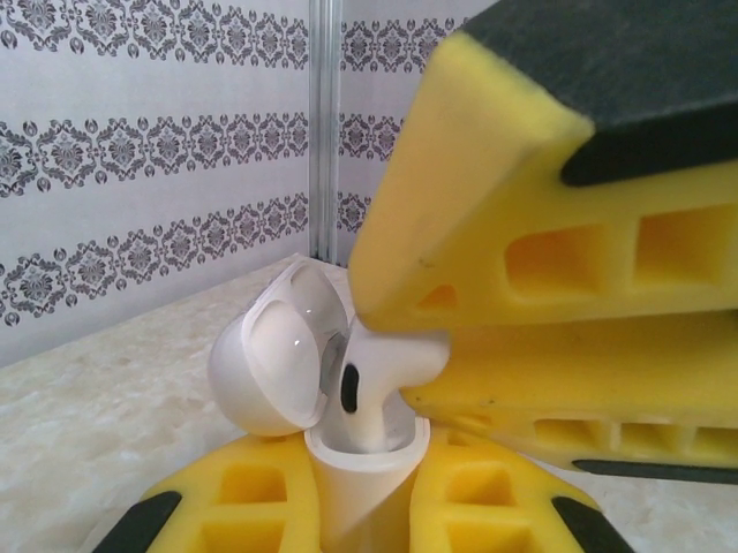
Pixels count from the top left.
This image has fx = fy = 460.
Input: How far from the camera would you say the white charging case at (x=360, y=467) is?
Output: Maybe 6.8 cm.
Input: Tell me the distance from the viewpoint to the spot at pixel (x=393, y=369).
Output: It's roughly 6.7 cm from the lens.
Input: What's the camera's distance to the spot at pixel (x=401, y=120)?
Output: I'd say 69.8 cm.
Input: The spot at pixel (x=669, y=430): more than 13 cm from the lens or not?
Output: no
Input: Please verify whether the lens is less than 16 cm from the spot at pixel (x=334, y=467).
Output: yes
